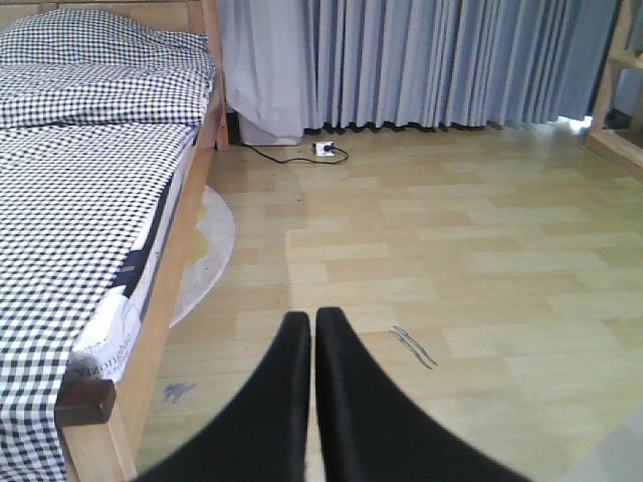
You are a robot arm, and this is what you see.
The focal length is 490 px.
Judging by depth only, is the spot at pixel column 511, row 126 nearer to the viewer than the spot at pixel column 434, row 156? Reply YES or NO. NO
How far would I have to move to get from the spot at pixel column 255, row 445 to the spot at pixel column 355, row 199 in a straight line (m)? 2.07 m
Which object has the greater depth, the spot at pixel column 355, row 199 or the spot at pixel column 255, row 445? The spot at pixel column 355, row 199
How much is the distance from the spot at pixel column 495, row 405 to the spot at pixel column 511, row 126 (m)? 2.15 m
